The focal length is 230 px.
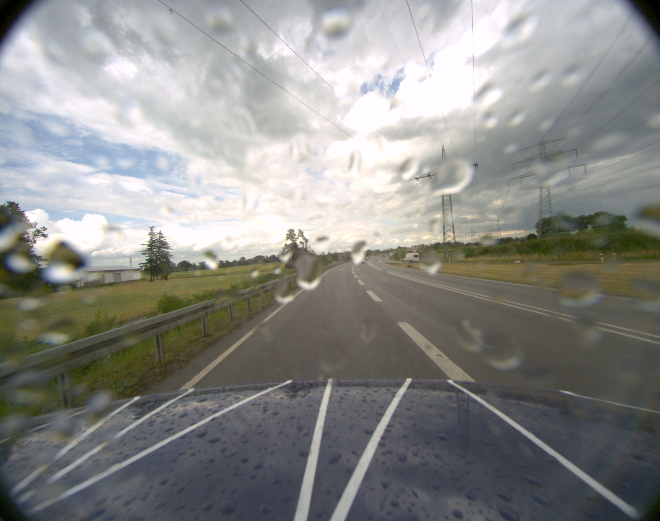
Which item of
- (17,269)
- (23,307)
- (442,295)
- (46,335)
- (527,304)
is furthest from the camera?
(17,269)

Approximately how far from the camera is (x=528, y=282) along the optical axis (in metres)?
14.1

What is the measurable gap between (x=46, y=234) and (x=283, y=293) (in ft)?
329

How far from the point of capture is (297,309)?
819cm

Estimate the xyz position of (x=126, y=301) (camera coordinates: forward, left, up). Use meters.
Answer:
(28.78, 25.38, -4.71)

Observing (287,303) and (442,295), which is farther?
(442,295)

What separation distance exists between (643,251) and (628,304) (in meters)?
42.9

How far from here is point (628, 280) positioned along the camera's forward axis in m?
12.4

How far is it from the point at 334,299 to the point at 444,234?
63.9 m

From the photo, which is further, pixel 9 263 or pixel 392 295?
pixel 9 263

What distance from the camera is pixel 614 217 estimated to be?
2366 inches

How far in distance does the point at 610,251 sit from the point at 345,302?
167 feet

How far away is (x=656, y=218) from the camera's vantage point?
5818 cm

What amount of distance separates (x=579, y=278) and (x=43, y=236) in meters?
115

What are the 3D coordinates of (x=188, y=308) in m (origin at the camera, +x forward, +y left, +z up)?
(8.17, 5.03, -1.60)

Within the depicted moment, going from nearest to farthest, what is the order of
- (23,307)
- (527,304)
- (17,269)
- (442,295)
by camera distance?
1. (527,304)
2. (442,295)
3. (23,307)
4. (17,269)

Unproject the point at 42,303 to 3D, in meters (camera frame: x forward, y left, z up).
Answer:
(37.00, 46.09, -6.39)

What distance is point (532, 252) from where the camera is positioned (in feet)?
145

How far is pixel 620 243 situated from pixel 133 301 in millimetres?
70568

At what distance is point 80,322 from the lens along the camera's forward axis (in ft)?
57.3

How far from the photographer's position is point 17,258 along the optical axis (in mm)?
58703

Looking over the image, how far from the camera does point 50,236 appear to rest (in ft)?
229

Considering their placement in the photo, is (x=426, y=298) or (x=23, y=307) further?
(x=23, y=307)
